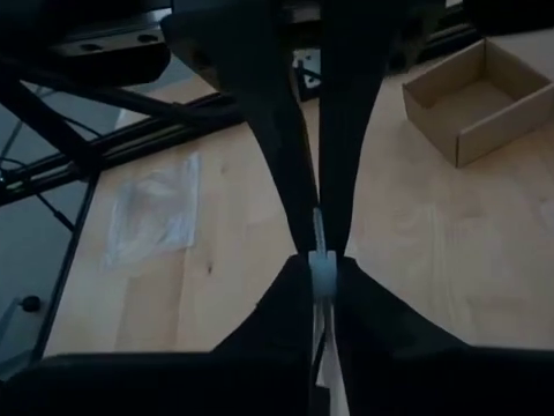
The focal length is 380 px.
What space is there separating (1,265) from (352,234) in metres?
2.011

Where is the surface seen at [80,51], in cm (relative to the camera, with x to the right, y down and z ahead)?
(-6.3, -5.0, 12.0)

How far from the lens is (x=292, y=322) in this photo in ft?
0.215

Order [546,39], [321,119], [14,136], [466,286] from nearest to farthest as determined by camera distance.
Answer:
[321,119] → [466,286] → [546,39] → [14,136]

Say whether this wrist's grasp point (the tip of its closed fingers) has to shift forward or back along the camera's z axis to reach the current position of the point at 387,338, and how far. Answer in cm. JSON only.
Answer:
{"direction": "back", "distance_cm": 4.9}

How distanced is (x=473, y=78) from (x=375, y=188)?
180 millimetres

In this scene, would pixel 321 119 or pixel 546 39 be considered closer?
pixel 321 119

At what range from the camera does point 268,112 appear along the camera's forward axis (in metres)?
0.102

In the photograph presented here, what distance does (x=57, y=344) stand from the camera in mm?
482

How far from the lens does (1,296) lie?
1672 mm

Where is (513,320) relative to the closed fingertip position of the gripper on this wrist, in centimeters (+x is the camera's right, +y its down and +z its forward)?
(18.3, 7.4, 19.4)

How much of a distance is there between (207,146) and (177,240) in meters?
0.164

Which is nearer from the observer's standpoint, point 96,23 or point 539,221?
point 96,23

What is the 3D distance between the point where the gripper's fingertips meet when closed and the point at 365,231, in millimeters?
301

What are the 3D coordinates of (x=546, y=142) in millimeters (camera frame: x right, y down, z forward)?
(274, -66, 374)

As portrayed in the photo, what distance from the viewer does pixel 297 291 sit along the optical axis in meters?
0.079

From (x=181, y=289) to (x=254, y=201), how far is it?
0.458 ft

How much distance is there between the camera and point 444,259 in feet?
1.153

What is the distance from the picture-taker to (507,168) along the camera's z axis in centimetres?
37.5

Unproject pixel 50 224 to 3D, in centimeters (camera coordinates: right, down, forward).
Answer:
(-111.6, 8.3, 183.9)

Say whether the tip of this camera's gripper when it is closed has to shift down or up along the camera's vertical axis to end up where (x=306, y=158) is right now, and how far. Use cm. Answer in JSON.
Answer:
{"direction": "up", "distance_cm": 3.2}

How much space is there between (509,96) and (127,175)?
0.553m

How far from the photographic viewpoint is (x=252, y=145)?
539 mm

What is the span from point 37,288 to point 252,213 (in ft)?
5.111

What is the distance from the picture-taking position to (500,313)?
1.015 ft

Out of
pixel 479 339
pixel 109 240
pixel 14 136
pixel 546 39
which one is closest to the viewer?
pixel 479 339

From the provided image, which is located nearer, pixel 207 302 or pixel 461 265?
pixel 461 265
